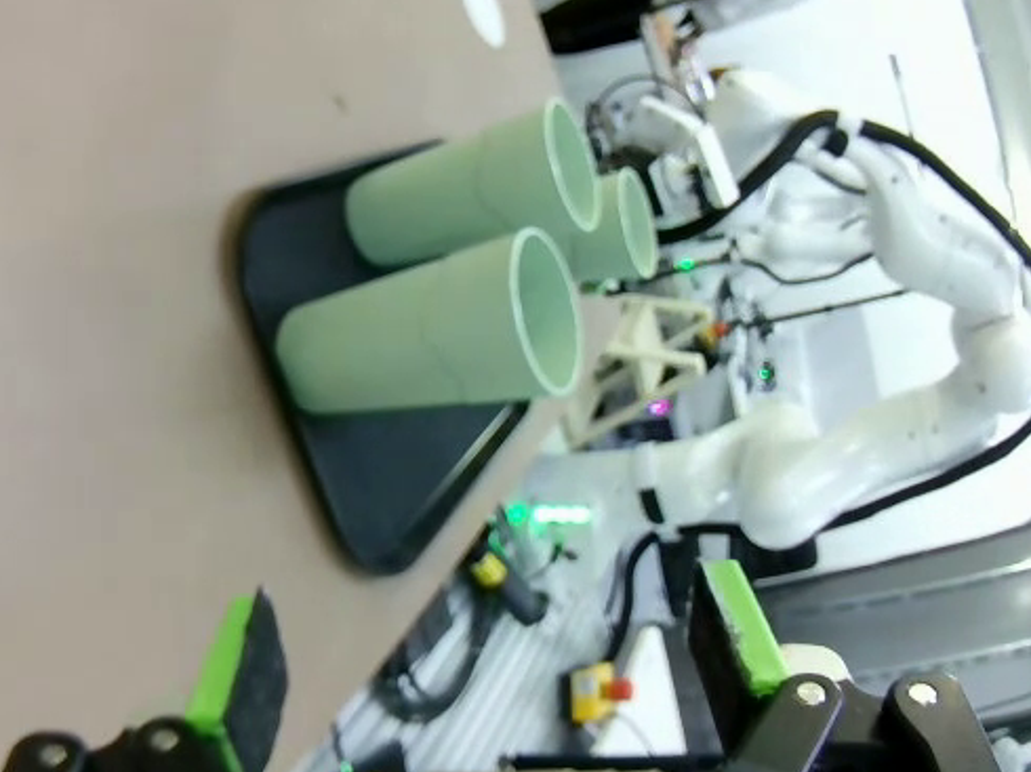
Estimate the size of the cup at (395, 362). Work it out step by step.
True size ≈ 17.0 cm
Endpoints: (295, 396), (576, 301)
Apparent size = √((576 − 295)² + (396 − 301)²) = 297 px
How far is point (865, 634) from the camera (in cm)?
331.5
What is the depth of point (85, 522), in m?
0.313
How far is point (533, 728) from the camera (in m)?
0.943
